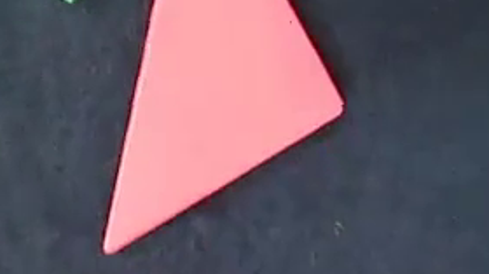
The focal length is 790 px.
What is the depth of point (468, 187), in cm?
20.5
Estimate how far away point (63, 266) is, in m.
0.220
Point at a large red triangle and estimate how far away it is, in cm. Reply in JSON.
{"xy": [234, 86], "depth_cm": 19.5}
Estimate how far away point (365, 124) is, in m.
0.199
